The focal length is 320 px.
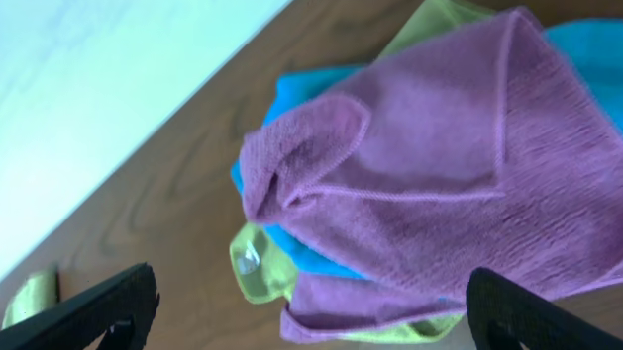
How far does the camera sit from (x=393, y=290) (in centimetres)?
24.9

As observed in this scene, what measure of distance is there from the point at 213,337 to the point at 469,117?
0.353 m

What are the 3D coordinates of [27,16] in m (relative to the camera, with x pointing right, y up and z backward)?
(-0.273, 0.153, -0.303)

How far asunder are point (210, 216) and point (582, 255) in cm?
34.7

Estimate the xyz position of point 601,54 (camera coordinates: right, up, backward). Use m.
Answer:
(0.169, 0.070, -0.187)

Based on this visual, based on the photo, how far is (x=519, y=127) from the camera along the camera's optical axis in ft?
0.632

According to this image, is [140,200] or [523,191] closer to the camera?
[523,191]

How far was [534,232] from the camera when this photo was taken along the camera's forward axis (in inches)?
7.73

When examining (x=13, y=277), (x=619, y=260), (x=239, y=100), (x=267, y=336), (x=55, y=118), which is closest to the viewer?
(x=619, y=260)

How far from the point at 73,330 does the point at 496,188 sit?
20.9 centimetres

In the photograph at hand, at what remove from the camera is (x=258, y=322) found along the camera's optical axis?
337 mm

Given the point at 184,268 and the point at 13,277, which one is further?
the point at 13,277

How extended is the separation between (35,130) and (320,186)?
0.435 m

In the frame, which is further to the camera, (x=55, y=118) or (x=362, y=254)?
(x=55, y=118)

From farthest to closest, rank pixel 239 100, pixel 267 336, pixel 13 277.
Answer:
pixel 13 277 > pixel 239 100 > pixel 267 336

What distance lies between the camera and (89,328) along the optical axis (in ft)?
0.220

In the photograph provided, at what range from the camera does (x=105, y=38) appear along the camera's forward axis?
0.343 m

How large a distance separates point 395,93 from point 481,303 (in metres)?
0.156

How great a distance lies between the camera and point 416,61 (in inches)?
8.28

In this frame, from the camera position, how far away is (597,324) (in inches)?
7.85

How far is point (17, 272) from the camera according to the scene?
2.319ft

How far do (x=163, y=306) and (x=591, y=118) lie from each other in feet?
1.562

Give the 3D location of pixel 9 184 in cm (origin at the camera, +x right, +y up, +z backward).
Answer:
(-48.2, -1.5, -50.2)
